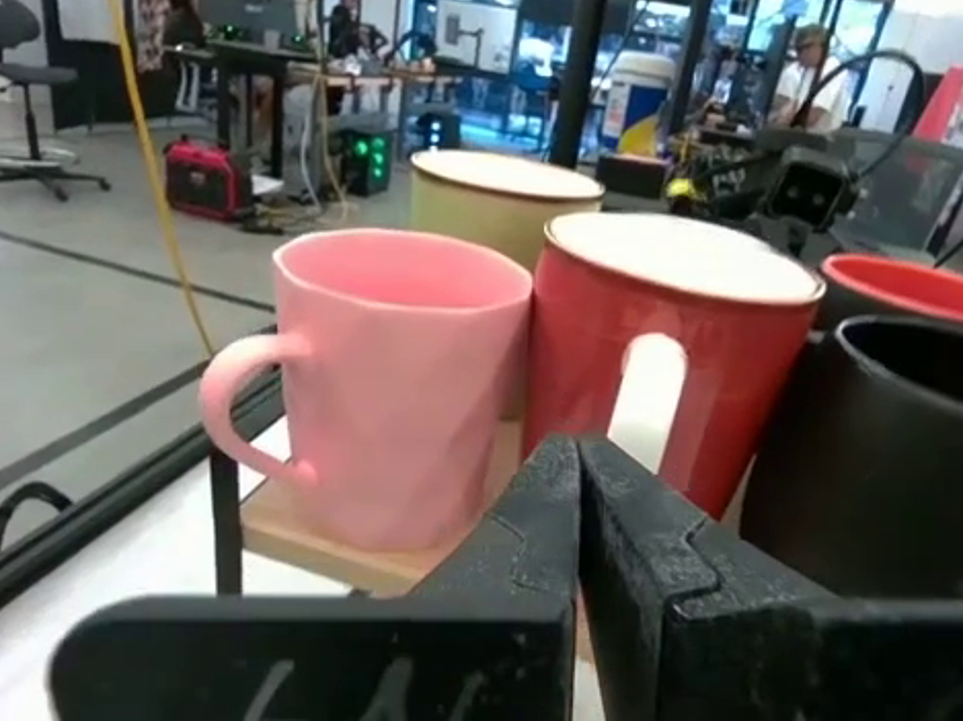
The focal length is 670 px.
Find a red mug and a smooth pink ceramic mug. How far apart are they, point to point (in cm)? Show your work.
Red mug: pixel (674, 302), depth ≈ 18.7 cm
Smooth pink ceramic mug: pixel (395, 350), depth ≈ 20.6 cm
Gap across the image ≈ 8.3 cm
Depth gap = 20.6 − 18.7 = 1.9 cm
Straight-line distance = √(gap across the image² + depth gap²) = √(8.3² + 1.9²) = 8.5 cm
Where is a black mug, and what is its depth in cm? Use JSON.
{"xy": [955, 481], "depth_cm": 16.9}
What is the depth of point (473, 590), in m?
0.059
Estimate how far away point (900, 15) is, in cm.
424.2
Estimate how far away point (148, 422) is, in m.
2.154
